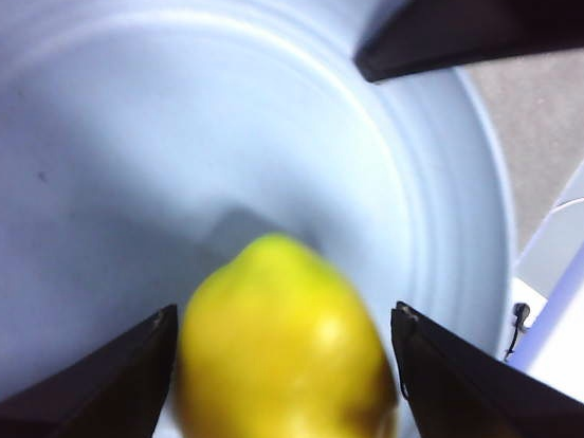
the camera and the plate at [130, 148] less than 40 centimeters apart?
Yes.
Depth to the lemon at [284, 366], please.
About 10.8 centimeters.
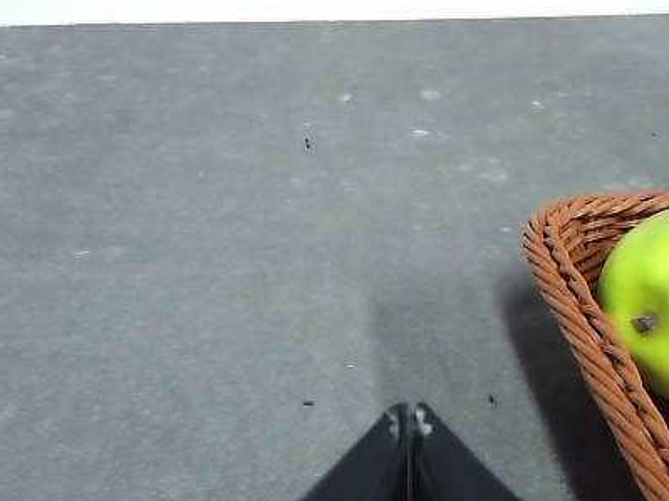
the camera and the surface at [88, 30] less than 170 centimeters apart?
Yes.
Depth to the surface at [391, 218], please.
About 43.1 centimeters.
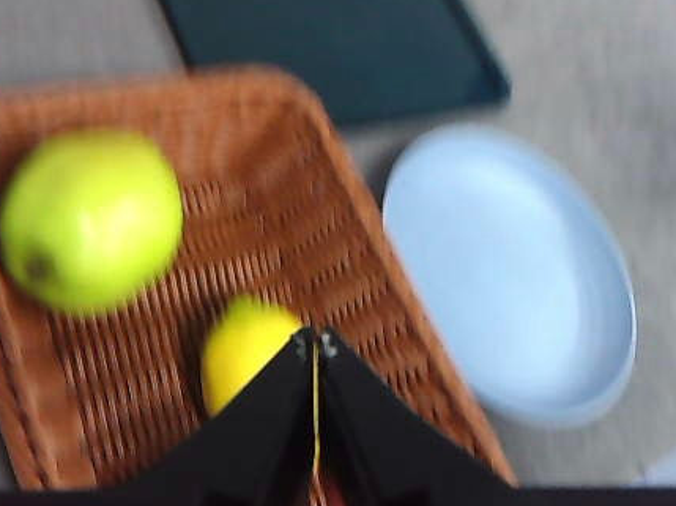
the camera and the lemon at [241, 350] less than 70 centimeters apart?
Yes.
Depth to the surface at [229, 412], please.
About 9.9 centimeters.
